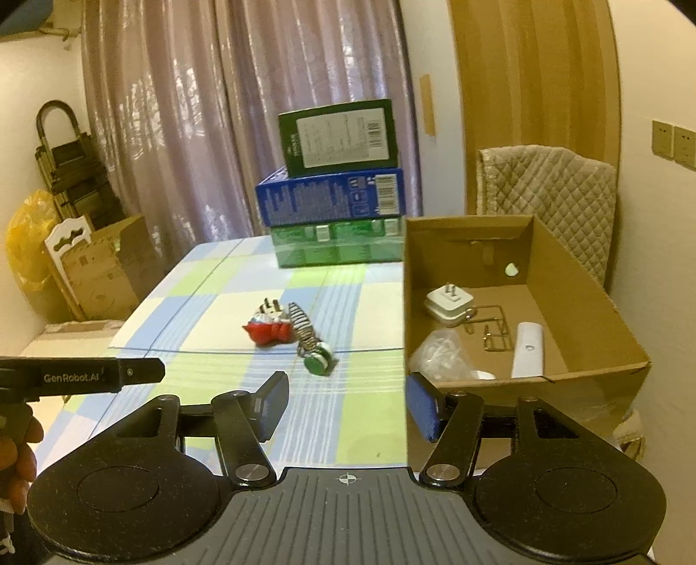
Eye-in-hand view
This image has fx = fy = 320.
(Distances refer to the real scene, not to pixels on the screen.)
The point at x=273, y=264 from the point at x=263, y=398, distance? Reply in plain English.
63.3 centimeters or so.
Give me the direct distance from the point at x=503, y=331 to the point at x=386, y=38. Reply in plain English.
Somewhere around 144.0 centimeters.
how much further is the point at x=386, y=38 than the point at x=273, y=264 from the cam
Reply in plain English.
Looks like 42.6 centimeters.
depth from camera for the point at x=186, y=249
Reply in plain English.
Close to 182.1 centimeters.
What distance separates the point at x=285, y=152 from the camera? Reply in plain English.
It's 54.2 centimeters away.
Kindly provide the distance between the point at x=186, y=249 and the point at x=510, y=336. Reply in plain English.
Best guess: 189.4 centimeters.
